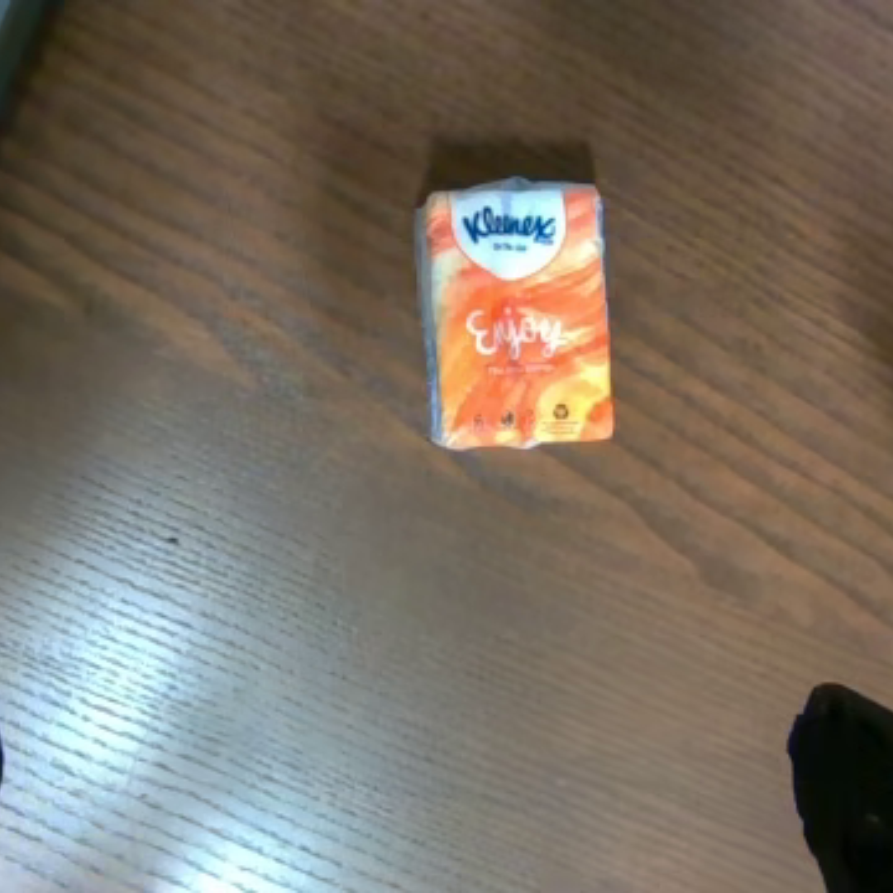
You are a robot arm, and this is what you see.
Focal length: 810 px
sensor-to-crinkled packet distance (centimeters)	23
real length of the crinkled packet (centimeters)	8
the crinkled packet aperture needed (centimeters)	5
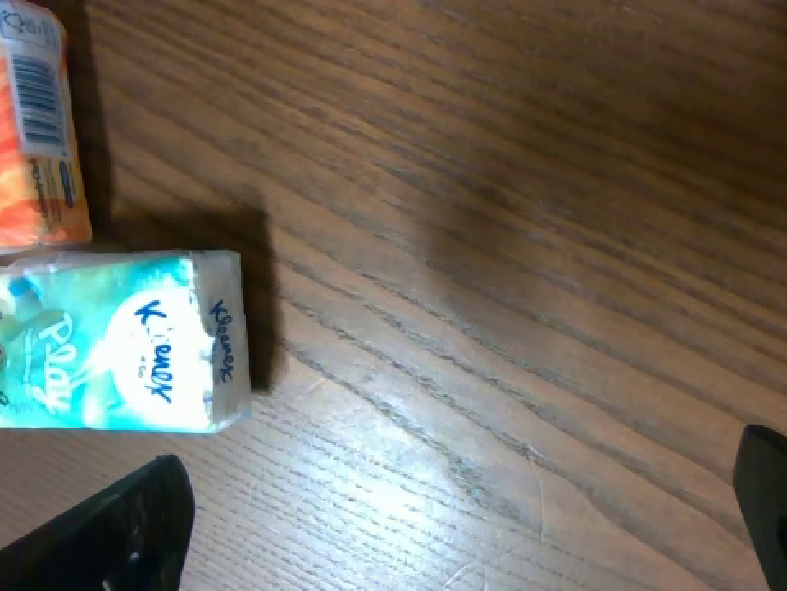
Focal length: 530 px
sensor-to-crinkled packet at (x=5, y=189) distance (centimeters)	15
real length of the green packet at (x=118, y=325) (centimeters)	7
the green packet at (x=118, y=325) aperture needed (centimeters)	5
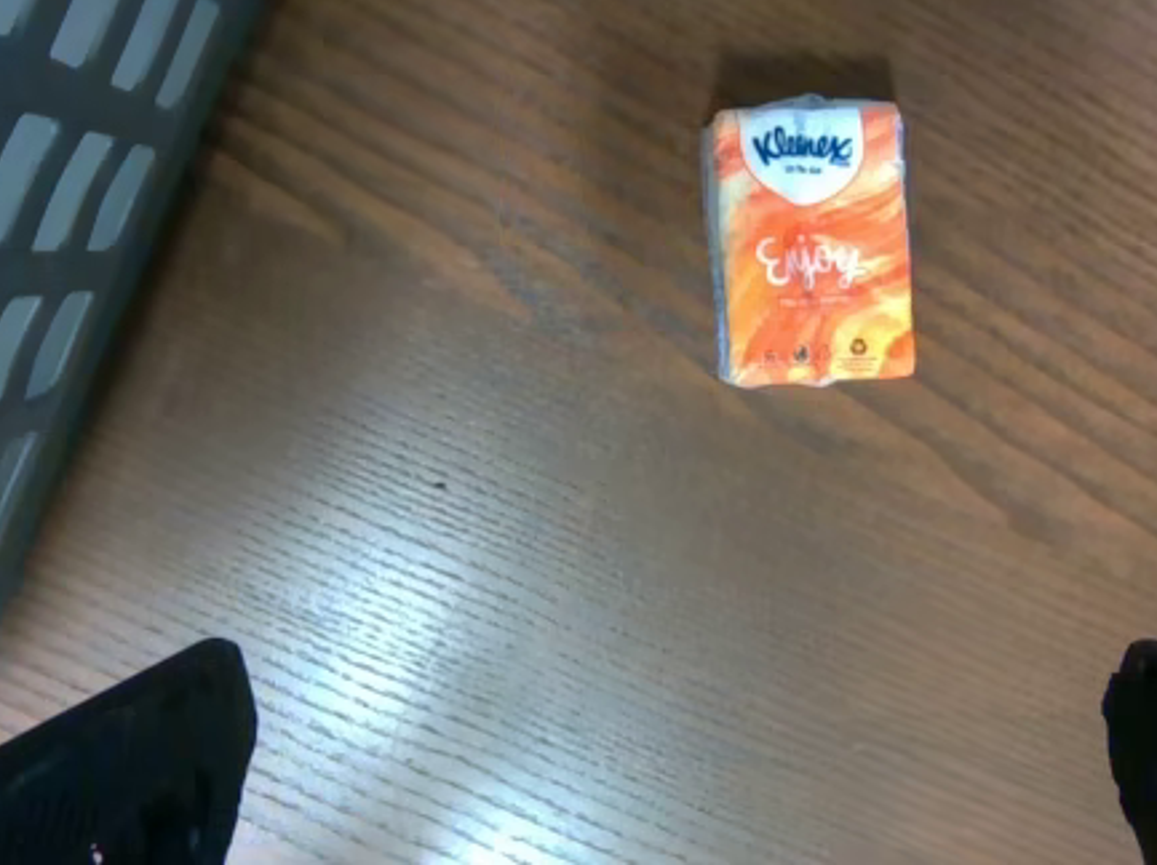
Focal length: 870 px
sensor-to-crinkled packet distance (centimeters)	23
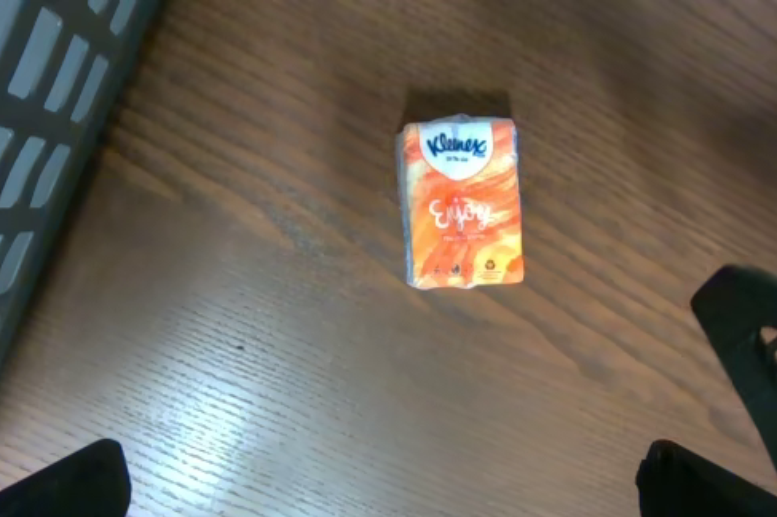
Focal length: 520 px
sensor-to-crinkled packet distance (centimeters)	23
